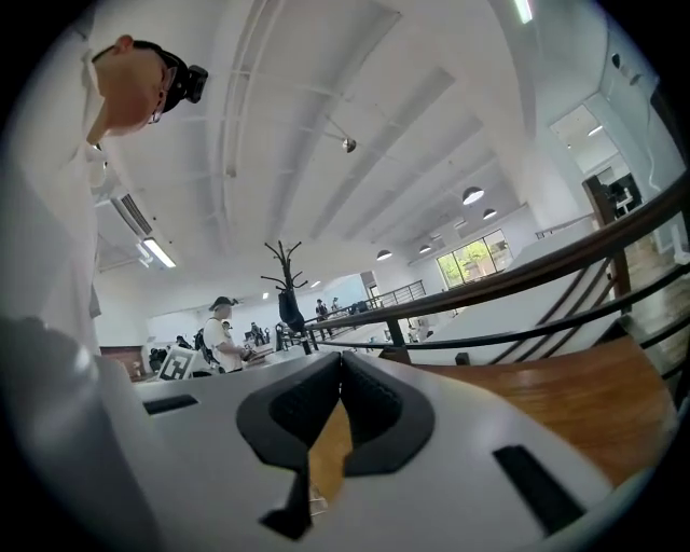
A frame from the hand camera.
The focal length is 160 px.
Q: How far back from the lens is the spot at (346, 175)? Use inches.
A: 134.3 inches
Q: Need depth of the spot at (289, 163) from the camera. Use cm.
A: 262.1 centimeters
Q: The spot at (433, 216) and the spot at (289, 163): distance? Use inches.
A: 217.4 inches
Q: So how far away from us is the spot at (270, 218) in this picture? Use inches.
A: 154.9 inches
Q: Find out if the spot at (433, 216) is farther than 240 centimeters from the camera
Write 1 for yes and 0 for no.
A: 1
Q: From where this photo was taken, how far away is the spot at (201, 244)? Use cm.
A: 343.3 centimeters
